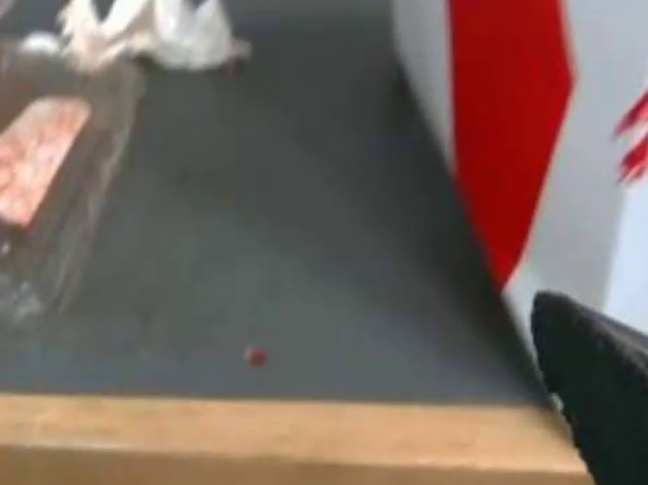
Estimate the distance from the camera to the point at (464, 294). Use mm. Digits only.
Answer:
303
Estimate the distance that separates the crumpled tissue near (145, 21) and the takeout bag near (645, 49). Use mm. Digits only.
Answer:
327
Next: depth of the point at (304, 294) minus depth of the takeout bag near (645, 49). Use mm. Digits only.
Answer:
102
What is the distance between the camera and the crumpled tissue near (145, 21)? Use mm. Digits only.
Answer:
444
Find which of the point at (166, 103) and the point at (276, 280) lies farther from the camera.
Answer:
point at (166, 103)
What's the z-distance of the point at (22, 383) from the camera? Use mm. Digits only.
Answer:
248
The point at (541, 101): less than 300 millimetres from camera? (Y/N)
Answer:
Y
Along the viewing direction, how far away is the point at (489, 421)? Use mm. Digits only.
Answer:
254
